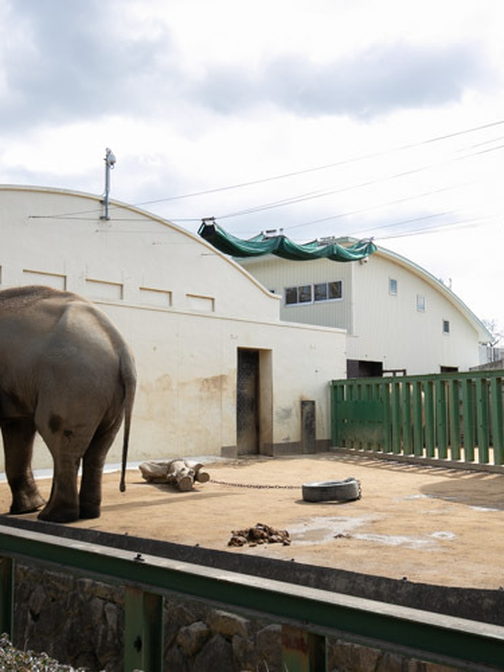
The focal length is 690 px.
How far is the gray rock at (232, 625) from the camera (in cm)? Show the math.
Opposite edges: (207, 617), (251, 630)
Physical size: about 26.0 cm
Apparent size = sqrt((251 - 207)^2 + (630 - 617)^2) = 46 px
Distance = focal length * physical size / apparent size = 690 * 26.0 / 46 = 390.0 cm
